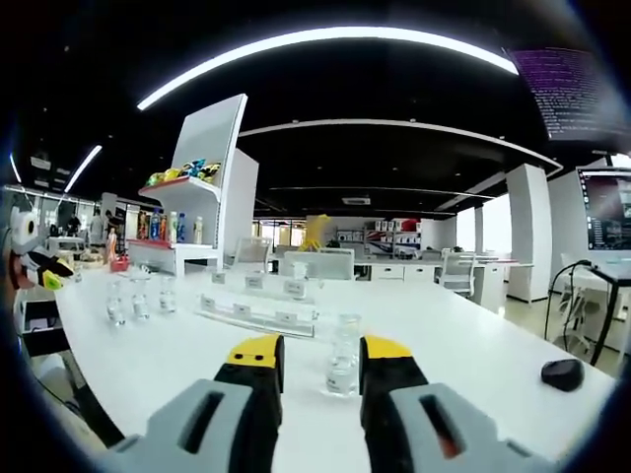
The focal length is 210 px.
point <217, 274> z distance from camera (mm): 520
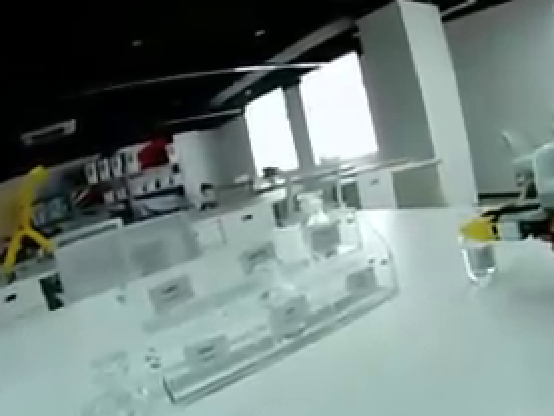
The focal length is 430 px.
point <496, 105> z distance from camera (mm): 4821
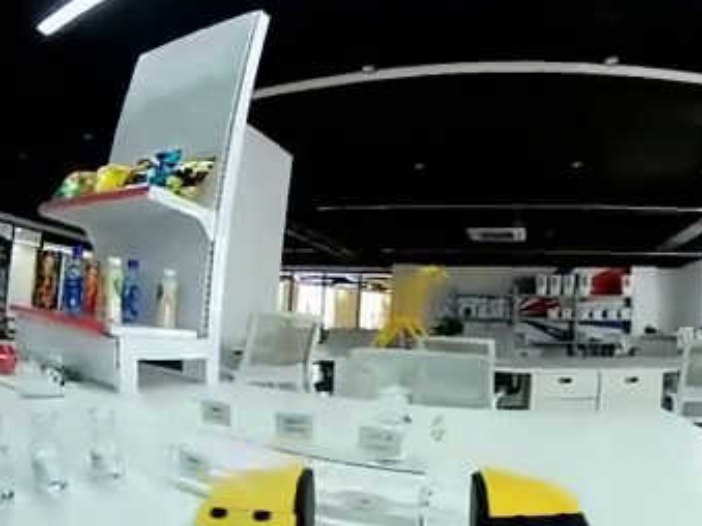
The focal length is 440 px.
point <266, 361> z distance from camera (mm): 2240
